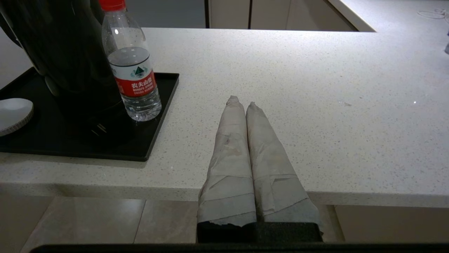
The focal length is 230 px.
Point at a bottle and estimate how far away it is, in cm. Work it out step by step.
Location: (125, 47)
Opposite edges: (109, 64), (149, 53)
Size in the image = sqrt((149 - 109)**2 + (64 - 53)**2) = 41 px
True size ~ 6.2 cm
Distance = focal length * true size / size in the image = 230 * 6.2 / 41 = 34.8 cm
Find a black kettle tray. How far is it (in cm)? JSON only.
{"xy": [52, 136], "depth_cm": 39.4}
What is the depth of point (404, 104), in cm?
47.1
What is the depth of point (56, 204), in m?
1.15
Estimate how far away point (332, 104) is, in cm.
47.1
